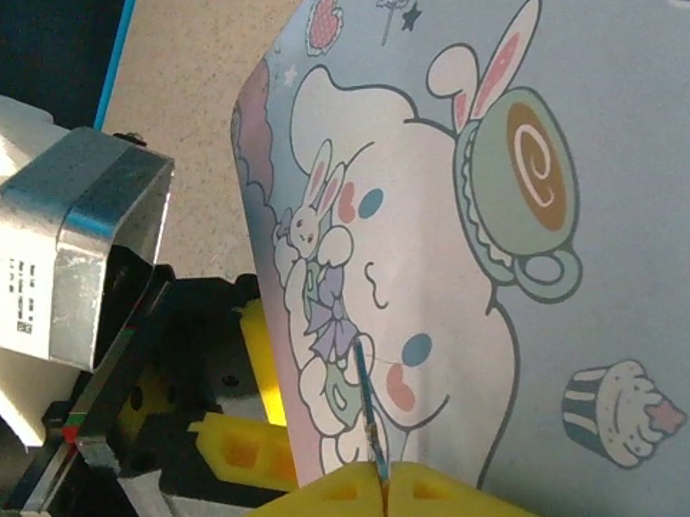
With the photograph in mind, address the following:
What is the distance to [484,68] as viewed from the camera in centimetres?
10.0

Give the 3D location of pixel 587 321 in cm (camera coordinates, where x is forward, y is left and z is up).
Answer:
(7.7, -3.4, -0.9)

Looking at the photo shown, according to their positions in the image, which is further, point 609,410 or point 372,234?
point 372,234

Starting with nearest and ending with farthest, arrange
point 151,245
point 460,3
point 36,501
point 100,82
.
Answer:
1. point 460,3
2. point 36,501
3. point 151,245
4. point 100,82

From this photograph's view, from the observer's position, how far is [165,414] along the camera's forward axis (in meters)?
0.146

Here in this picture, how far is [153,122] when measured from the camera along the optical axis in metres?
0.468

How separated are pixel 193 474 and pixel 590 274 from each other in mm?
100

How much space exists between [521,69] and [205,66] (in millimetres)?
349

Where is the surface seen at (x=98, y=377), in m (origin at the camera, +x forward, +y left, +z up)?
(0.152, 0.066, -0.032)

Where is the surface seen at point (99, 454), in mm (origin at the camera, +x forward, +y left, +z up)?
(136, 59, -47)

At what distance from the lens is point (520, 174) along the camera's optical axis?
90 millimetres

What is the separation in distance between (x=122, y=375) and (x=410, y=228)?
9.2 centimetres

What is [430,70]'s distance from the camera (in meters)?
0.112

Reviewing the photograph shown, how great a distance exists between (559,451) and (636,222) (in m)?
0.034

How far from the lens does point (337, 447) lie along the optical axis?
0.386 feet

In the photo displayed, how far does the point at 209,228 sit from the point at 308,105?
22.4 centimetres

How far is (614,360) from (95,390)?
0.420 feet

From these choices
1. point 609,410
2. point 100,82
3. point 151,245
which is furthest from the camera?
point 100,82

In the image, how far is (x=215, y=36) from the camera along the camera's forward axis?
397mm

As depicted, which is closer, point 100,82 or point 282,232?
point 282,232

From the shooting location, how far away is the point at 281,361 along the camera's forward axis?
13.9cm

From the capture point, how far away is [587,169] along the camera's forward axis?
0.081 m

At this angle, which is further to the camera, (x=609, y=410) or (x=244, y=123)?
(x=244, y=123)
